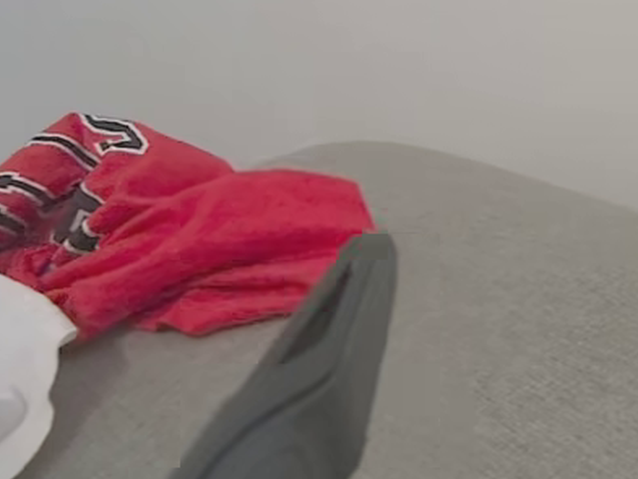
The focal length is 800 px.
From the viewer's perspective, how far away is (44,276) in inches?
17.28

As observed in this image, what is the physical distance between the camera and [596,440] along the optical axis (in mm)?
290

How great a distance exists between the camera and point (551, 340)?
347 millimetres

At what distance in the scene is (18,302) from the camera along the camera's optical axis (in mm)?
384

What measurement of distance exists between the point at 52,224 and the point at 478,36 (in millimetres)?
353

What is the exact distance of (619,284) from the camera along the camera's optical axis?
37.3 cm

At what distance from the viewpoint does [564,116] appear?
0.607 meters

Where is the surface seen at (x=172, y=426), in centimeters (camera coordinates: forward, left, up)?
(36.1, 5.5, -7.3)

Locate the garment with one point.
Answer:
[43,265]

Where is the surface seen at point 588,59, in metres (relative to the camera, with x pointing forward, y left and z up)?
(0.565, -0.195, 0.131)

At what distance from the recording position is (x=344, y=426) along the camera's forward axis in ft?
0.310

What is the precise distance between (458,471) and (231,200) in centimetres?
18.1

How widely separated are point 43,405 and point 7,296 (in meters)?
0.052

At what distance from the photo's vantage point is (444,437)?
0.311m

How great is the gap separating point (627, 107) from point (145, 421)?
1.247 ft

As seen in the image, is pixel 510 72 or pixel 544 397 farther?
pixel 510 72

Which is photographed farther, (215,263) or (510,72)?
(510,72)

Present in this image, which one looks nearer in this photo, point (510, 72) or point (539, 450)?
point (539, 450)
